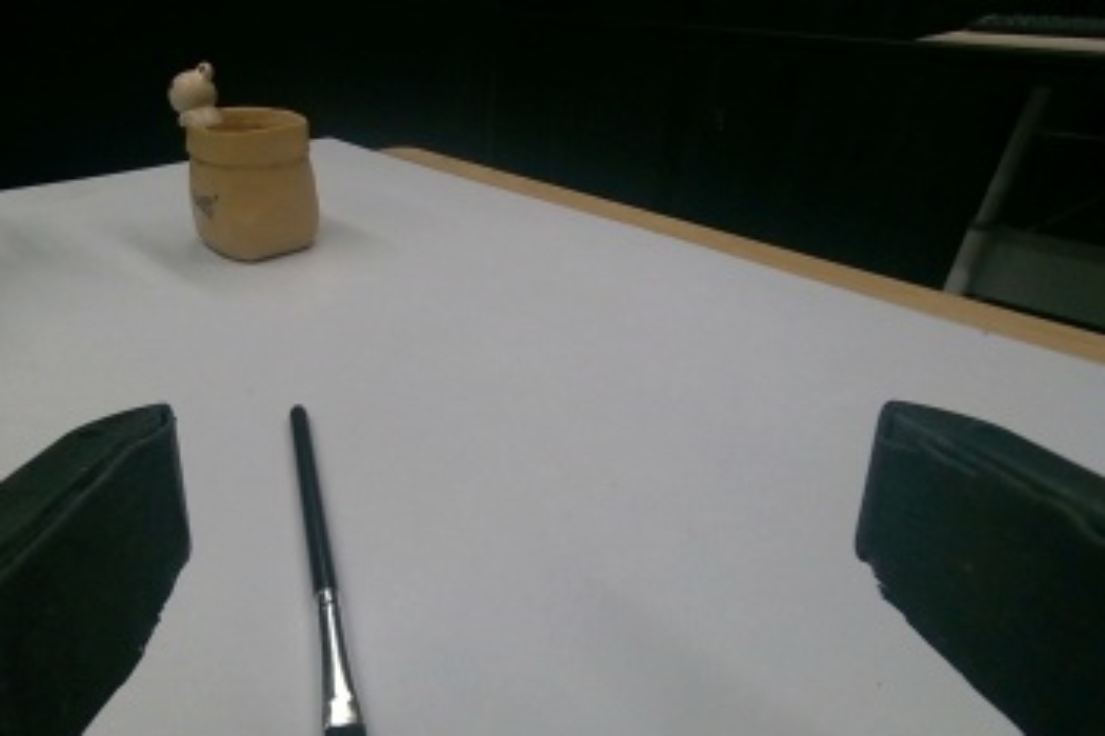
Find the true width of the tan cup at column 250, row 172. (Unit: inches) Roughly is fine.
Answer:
3 in
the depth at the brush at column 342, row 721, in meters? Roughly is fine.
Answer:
0.17 m
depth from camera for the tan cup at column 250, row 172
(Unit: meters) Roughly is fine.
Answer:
0.39 m
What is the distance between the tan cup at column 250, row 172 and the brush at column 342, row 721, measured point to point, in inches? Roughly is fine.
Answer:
13 in
